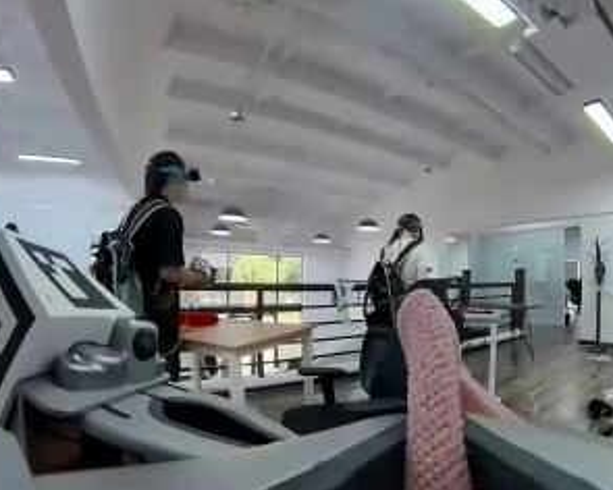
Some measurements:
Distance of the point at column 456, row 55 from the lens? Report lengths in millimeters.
2772
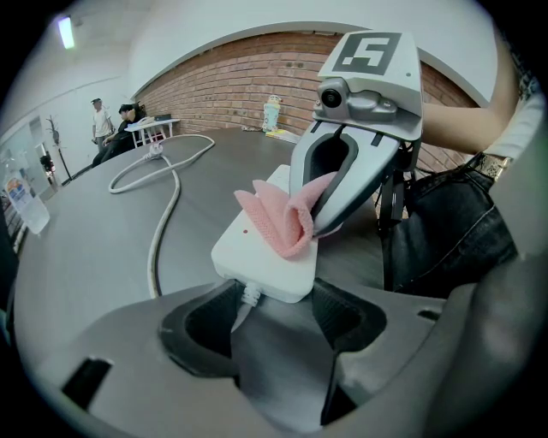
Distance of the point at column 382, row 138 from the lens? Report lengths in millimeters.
92
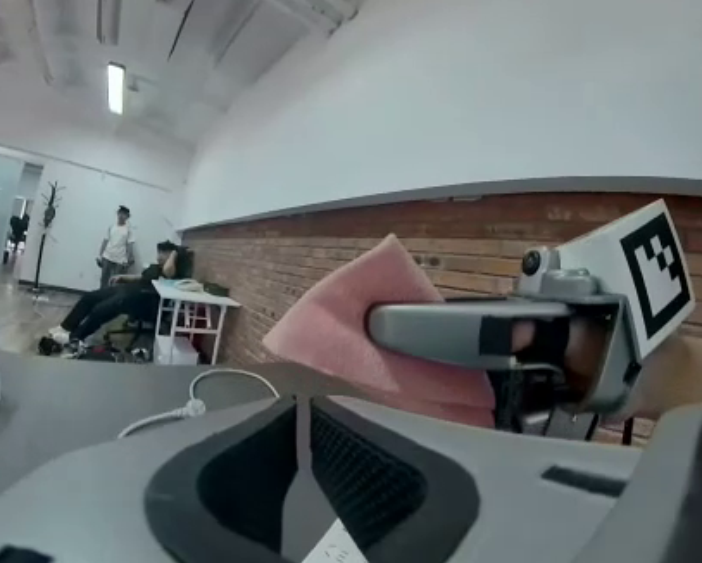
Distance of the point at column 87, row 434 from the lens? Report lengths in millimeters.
242
